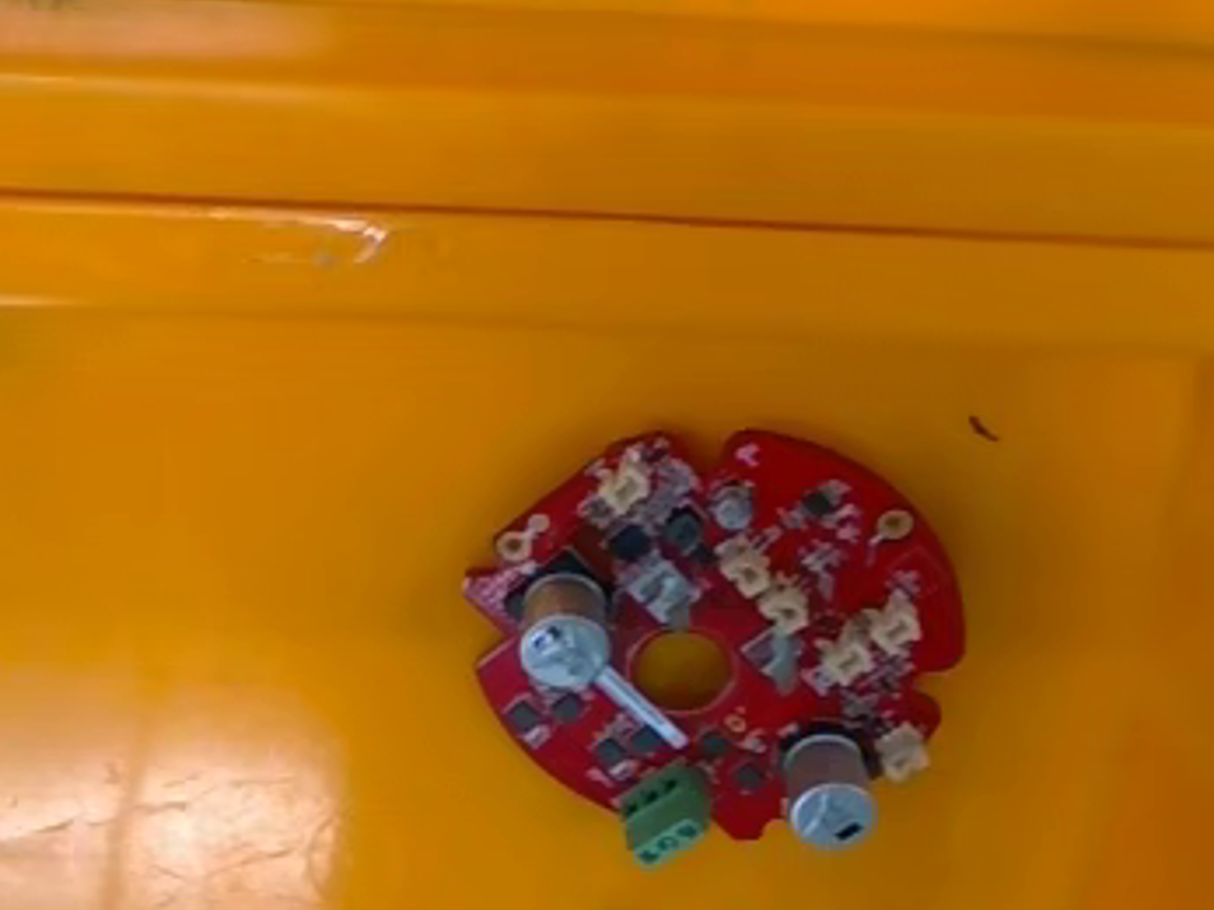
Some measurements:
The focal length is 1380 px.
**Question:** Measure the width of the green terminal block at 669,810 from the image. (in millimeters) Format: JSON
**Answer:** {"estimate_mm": 18}

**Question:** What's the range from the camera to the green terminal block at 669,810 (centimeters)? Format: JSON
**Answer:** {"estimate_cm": 26.8}

